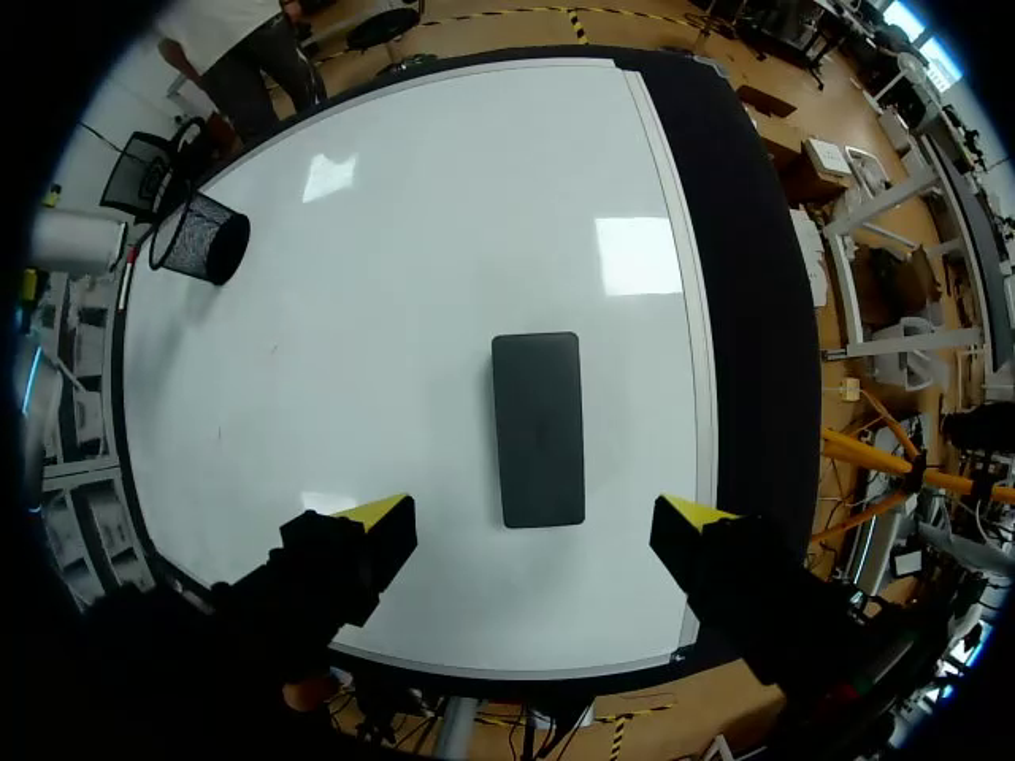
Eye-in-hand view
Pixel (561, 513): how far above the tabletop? 4.0cm
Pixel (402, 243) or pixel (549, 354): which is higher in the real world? Pixel (549, 354)
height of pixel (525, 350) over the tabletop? 3.9cm
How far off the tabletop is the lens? 21.6cm
